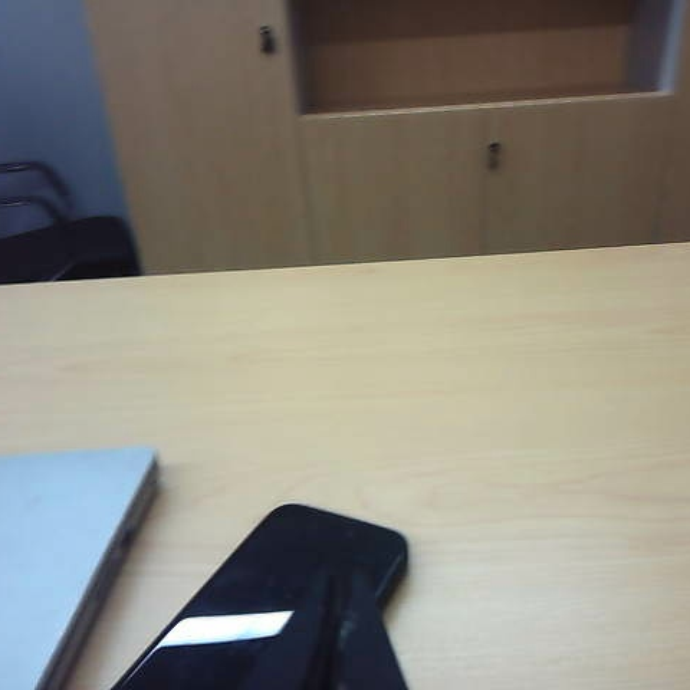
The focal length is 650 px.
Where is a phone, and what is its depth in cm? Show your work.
Pixel: (207, 647)
Edge pixels: (135, 661), (384, 529)
Apparent span = √((384 - 135)² + (661 - 529)²) = 282 px
Physical span ≈ 12.0 cm
Depth = focal length · physical span / apparent span = 650 · 12.0 / 282 = 27.7 cm
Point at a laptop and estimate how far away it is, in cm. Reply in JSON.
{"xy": [39, 528], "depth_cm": 33.1}
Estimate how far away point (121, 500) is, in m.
0.347
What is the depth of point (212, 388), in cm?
49.3
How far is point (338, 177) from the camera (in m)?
1.831
